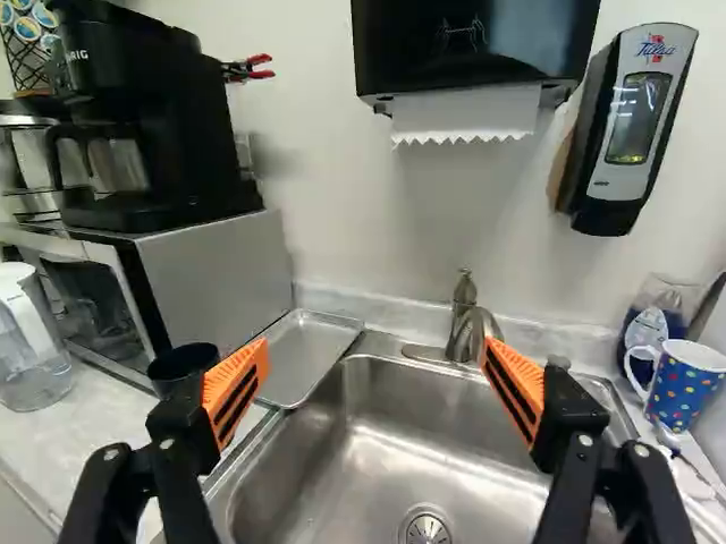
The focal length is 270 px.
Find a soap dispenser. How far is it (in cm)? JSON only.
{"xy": [634, 125], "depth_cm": 39.5}
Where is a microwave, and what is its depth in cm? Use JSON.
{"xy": [214, 285], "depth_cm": 55.5}
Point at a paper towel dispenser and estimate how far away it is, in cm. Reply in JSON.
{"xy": [475, 40], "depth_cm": 32.8}
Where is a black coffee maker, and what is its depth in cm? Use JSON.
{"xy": [149, 125], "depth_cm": 48.0}
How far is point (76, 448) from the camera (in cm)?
44.1
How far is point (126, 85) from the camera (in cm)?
40.0
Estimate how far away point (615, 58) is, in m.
0.38
